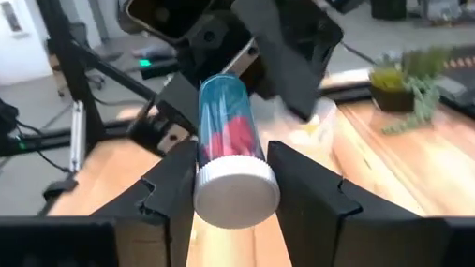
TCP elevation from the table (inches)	10.1
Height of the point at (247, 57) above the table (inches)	10.4
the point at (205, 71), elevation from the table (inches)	10.2
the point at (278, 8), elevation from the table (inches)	11.5
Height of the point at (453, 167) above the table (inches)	0.0
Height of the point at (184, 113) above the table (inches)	9.5
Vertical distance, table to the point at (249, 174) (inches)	10.3
